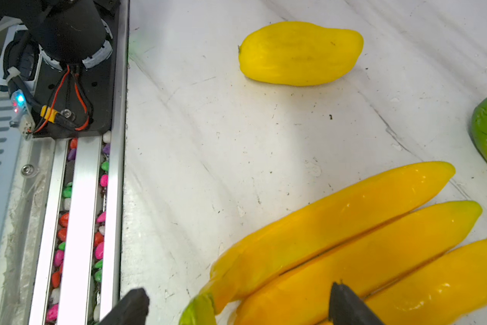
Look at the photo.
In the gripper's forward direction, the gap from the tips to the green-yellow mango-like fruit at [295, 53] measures 19.3cm.
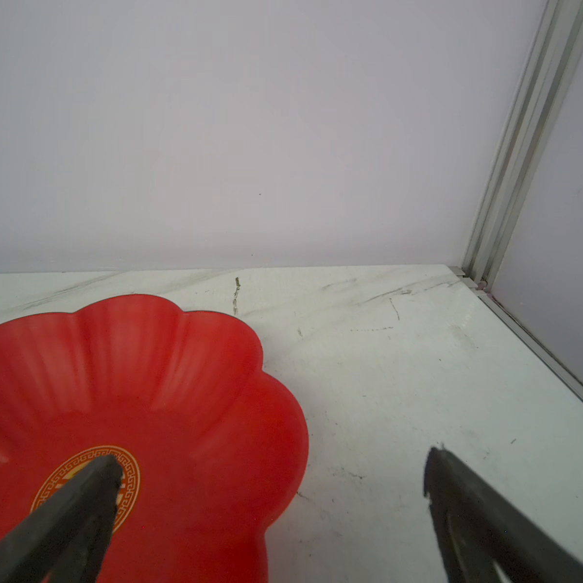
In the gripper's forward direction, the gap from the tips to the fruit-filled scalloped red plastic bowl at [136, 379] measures 13.5cm.
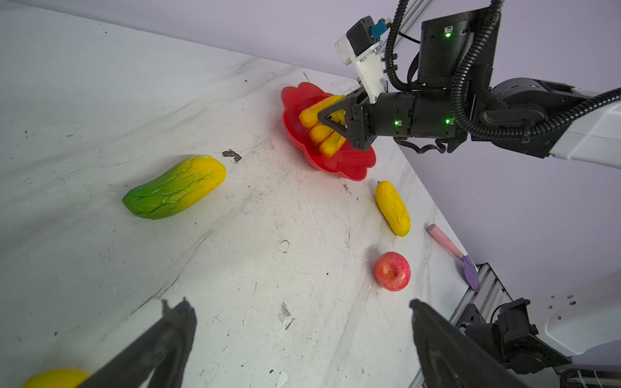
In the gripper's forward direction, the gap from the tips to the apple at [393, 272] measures 21.6cm.
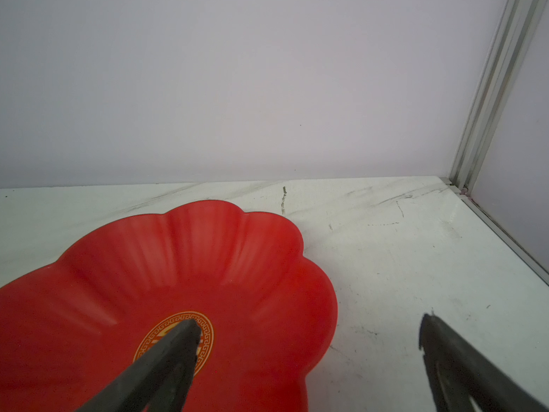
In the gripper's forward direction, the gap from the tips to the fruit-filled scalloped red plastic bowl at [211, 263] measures 13.3cm.
